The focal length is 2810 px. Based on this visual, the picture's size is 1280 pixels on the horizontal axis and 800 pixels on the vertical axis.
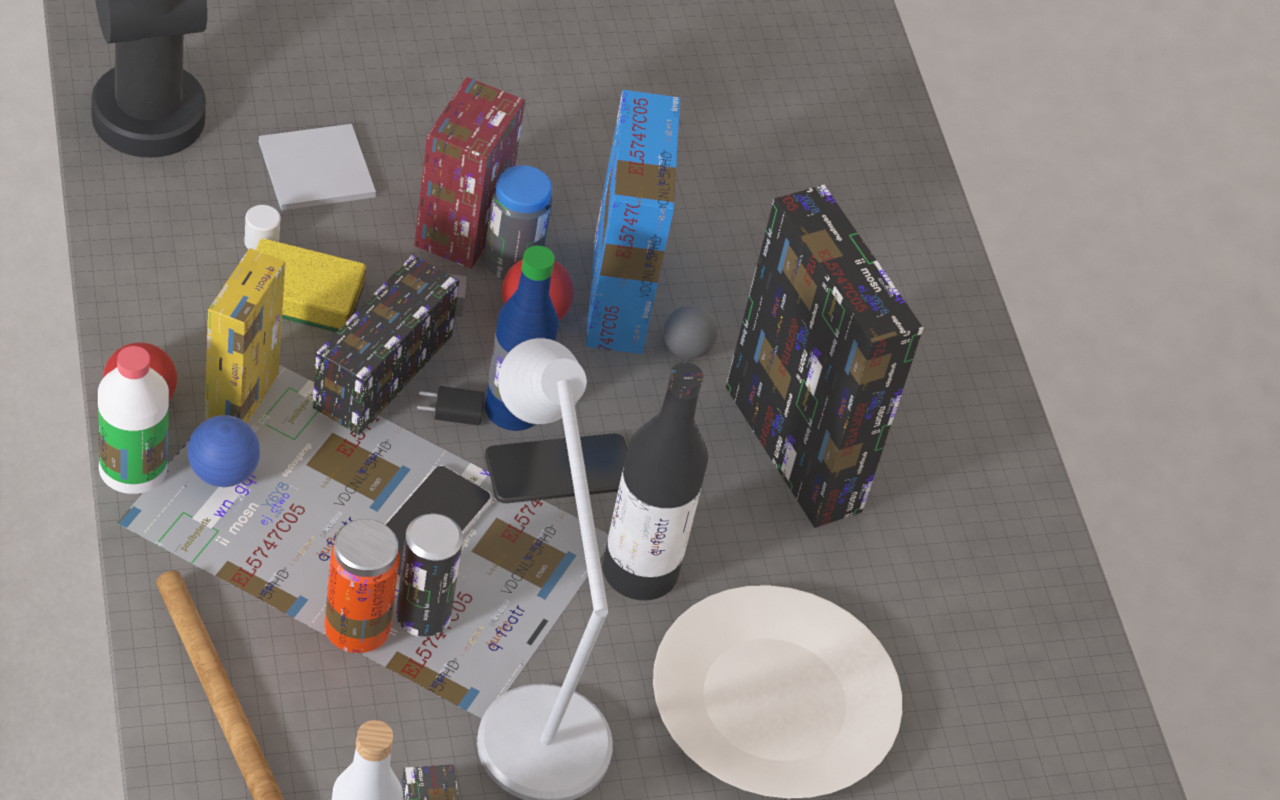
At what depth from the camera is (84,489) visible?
3.74m

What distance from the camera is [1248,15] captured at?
184.42 inches

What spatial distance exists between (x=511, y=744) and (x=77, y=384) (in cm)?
144.7

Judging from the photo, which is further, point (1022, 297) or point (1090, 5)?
point (1090, 5)

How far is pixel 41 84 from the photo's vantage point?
419.8 centimetres

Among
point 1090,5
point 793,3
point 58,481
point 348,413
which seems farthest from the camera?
point 1090,5

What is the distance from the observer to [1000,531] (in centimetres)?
286.8

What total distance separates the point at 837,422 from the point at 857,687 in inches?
10.09

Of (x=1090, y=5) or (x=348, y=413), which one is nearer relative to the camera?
(x=348, y=413)

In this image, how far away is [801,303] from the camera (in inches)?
107.28

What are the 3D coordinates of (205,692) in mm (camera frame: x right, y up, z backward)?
(-402, -271, -2602)

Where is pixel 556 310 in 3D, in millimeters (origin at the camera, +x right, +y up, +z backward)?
(-87, 93, -2916)

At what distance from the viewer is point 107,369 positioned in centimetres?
277.4

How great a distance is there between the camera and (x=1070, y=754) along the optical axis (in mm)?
2706

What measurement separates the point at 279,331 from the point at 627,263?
1.168 ft

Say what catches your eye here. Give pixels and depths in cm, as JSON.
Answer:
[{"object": "jar", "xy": [517, 217], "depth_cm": 290.9}, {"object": "box", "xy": [466, 170], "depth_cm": 288.7}]

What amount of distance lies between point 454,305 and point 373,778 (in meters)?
0.67

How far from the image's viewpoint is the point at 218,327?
2.69 meters
